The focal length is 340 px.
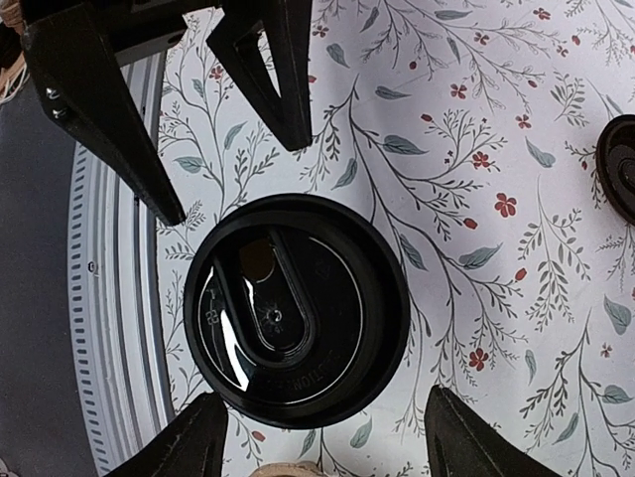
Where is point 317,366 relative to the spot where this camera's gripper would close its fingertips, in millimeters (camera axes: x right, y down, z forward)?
(-2, -11, 8)

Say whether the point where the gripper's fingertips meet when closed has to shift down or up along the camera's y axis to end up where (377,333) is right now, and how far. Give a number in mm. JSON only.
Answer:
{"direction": "up", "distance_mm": 22}

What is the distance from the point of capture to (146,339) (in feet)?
0.85

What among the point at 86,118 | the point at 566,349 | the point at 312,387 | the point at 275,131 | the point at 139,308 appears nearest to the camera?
the point at 86,118

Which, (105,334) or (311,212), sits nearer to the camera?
(311,212)

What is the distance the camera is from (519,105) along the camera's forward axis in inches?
8.35

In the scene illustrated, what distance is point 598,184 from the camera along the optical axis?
18.8cm

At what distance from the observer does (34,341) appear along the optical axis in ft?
0.99

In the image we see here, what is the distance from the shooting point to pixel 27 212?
0.34 meters

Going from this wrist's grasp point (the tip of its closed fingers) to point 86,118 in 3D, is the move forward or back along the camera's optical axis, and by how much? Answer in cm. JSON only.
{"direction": "back", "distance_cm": 1.7}

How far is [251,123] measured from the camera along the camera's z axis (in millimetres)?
264

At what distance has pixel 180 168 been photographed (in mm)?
276

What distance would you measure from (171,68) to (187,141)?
0.337ft

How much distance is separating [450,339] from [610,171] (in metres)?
0.16

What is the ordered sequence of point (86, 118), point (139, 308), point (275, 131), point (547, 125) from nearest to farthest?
point (86, 118) → point (275, 131) → point (547, 125) → point (139, 308)

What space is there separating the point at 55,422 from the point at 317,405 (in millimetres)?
403

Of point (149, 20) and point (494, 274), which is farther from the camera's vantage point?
point (494, 274)

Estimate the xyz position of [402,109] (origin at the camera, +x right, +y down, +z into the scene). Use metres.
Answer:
(0.062, -0.094, 0.234)

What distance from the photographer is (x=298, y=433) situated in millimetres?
216

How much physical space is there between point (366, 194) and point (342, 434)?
17.0 centimetres

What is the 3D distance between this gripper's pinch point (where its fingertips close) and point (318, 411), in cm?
0.9

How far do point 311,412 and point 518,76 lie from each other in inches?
10.63

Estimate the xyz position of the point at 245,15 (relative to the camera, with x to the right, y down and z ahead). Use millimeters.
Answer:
(-32, -97, 125)

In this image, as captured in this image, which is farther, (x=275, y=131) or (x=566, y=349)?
(x=566, y=349)

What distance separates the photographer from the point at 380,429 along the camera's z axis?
20.3 cm

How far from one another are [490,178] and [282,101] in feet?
0.51

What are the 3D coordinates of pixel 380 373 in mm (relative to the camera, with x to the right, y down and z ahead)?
(20, 44, 103)
